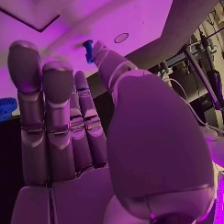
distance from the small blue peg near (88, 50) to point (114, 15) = 43 mm
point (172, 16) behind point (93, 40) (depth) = 28 mm
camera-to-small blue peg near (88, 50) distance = 134 mm
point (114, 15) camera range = 114 mm
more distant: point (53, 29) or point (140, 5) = point (140, 5)
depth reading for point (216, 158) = 346 mm
